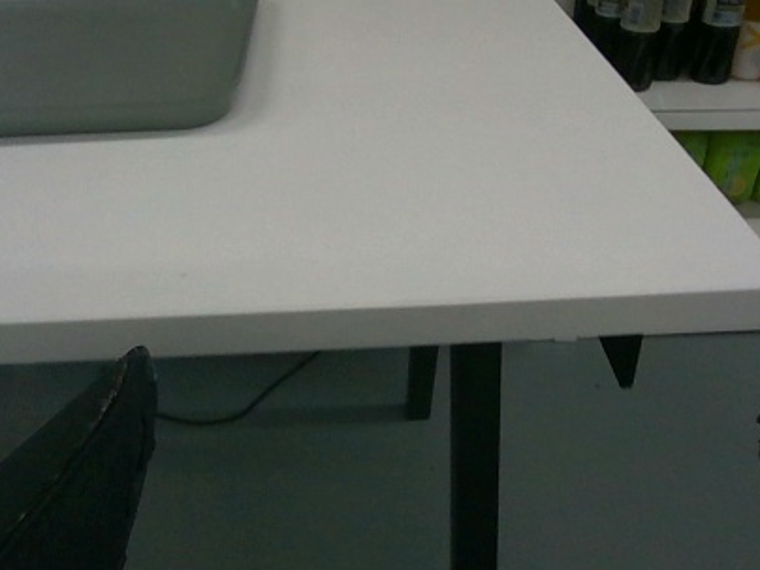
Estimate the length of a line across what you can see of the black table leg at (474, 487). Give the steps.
Actual size ≈ 3.9 cm
Endpoints: (450, 487), (497, 487)
Size in pixels = 497 − 450 = 47 px
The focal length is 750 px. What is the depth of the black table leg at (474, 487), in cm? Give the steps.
Distance from the camera = focal length × actual size / size in pixels = 750 × 3.9 / 47 = 62.2 cm
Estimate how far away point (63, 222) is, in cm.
33.2
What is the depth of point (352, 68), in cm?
49.3
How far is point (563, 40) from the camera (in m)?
0.540
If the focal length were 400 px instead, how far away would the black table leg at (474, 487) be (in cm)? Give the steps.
Distance from the camera = focal length × actual size / size in pixels = 400 × 3.9 / 47 = 33.2 cm
